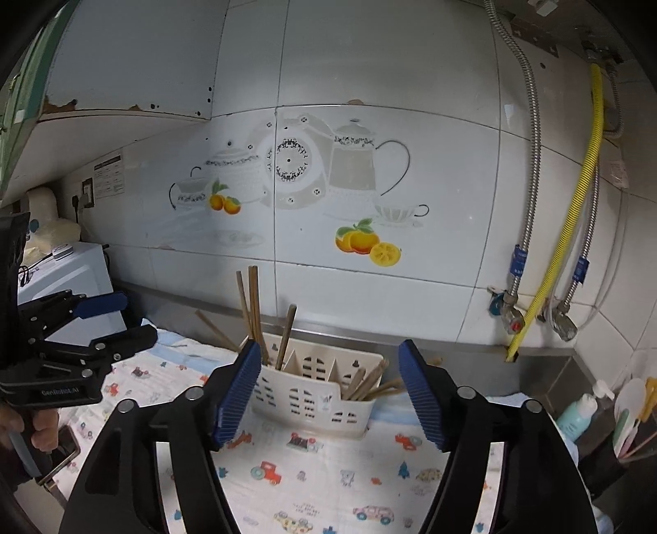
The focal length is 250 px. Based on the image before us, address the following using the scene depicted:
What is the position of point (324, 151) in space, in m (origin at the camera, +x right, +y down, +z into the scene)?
(-0.005, -0.181, 0.327)

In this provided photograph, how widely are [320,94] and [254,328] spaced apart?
0.354 meters

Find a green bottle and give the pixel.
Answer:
(575, 415)

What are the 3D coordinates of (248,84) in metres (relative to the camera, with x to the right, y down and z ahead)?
(-0.125, -0.309, 0.297)

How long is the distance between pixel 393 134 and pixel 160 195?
0.441m

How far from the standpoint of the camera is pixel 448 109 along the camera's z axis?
0.262 m

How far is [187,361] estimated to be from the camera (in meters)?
0.464

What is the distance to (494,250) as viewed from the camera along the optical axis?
327 mm

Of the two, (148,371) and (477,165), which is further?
(148,371)

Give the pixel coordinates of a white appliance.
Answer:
[64, 284]

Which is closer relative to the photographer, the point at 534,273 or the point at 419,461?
the point at 419,461

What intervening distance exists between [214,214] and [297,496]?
1.521ft

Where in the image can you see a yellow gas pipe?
(584, 185)

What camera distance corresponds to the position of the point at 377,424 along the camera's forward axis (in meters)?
0.369

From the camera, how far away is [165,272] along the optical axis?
1.592 ft

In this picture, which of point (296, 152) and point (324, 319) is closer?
point (296, 152)

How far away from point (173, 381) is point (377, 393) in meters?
0.394

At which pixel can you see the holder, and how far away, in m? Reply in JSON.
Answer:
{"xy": [312, 394], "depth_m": 0.304}

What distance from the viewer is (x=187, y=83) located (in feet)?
0.809

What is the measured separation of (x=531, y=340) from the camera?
365 millimetres

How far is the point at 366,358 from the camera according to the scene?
13.20 inches
